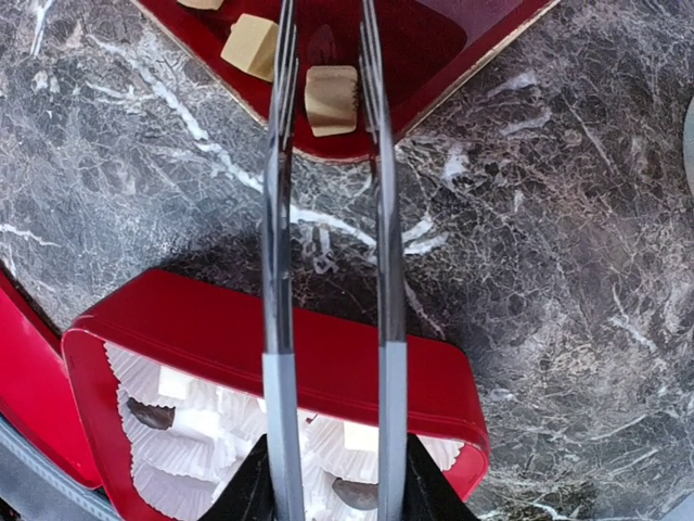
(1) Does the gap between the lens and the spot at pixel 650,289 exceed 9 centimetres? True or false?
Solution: True.
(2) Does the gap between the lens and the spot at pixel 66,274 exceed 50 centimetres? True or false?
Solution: False.
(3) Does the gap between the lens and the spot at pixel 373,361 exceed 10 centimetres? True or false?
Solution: True.
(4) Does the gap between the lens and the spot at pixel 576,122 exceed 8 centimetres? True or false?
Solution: True.
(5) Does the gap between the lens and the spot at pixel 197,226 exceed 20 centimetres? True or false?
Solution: False.
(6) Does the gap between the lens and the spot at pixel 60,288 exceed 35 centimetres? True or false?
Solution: False.
